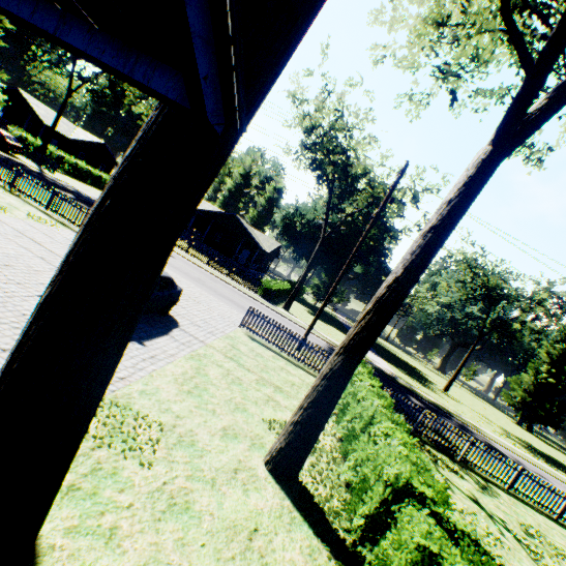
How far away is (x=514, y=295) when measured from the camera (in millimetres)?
42696

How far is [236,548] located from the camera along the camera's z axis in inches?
183

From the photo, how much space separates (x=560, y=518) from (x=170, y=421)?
1950 centimetres

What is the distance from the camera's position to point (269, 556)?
4.84m

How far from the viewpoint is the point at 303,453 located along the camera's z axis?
674 centimetres

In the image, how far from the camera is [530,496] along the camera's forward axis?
608 inches

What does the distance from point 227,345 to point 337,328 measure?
35.9 metres

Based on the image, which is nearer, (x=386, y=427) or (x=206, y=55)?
(x=206, y=55)

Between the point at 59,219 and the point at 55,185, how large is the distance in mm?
14436

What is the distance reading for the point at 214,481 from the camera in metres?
5.70

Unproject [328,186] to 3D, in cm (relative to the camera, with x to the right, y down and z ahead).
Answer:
(476, -996, 3521)

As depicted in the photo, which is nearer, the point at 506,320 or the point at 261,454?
the point at 261,454

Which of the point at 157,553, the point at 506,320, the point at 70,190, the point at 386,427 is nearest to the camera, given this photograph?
the point at 157,553

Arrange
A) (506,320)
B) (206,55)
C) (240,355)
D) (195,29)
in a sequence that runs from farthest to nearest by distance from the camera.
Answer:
1. (506,320)
2. (240,355)
3. (206,55)
4. (195,29)

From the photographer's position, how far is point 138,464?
203 inches

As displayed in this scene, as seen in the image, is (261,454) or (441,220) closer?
(441,220)

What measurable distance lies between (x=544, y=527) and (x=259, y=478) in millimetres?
14425

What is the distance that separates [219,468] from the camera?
20.0 feet

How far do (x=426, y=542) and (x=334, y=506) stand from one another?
3.00 metres

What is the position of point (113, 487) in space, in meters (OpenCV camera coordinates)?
(-2.40, 2.91, 4.52)

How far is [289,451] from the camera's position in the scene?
673cm

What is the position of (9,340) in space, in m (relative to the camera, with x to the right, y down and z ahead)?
(-5.31, 1.14, 6.32)

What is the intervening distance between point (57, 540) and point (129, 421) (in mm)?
2483
